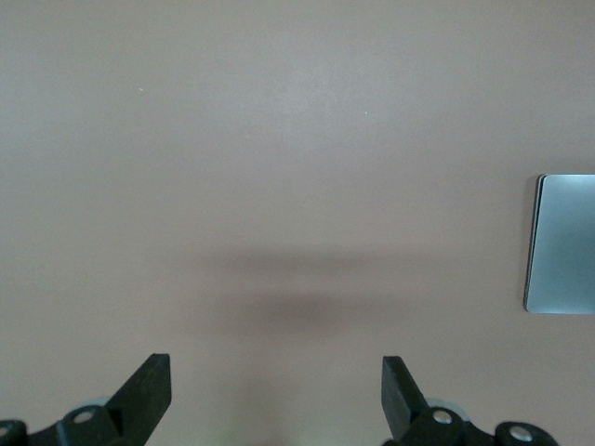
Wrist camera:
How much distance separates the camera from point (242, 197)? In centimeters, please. Approx. 54.2 centimetres
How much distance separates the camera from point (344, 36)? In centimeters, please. Approx. 49.7 centimetres
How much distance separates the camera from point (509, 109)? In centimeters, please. Approx. 50.3 centimetres
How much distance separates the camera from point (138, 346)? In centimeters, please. Approx. 59.1 centimetres
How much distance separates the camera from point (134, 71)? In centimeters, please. Approx. 51.8 centimetres
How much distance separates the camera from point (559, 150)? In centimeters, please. Approx. 51.0 centimetres
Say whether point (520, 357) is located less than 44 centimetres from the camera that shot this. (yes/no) No
